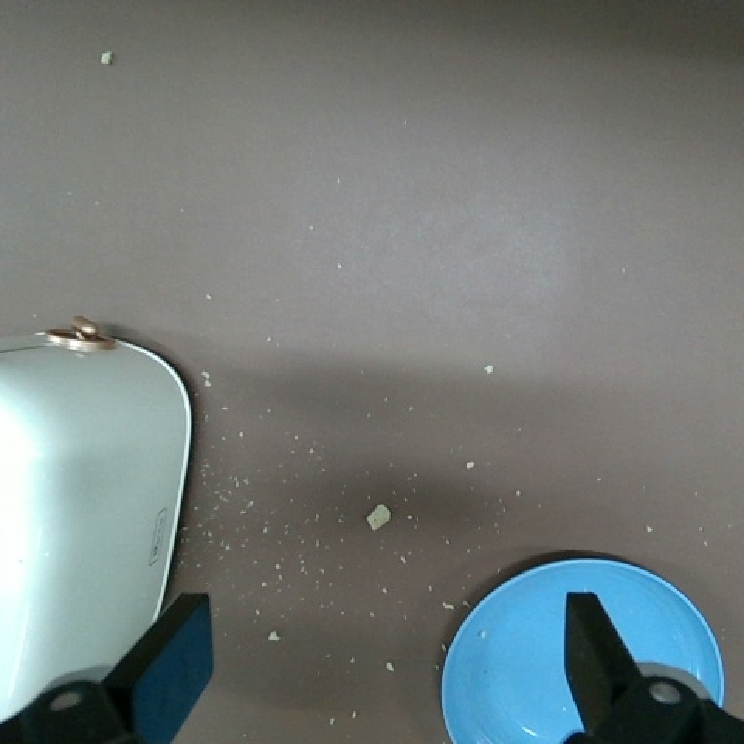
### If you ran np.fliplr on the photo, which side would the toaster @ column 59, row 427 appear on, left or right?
right

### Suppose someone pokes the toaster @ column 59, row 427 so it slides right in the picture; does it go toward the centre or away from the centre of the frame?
toward the centre

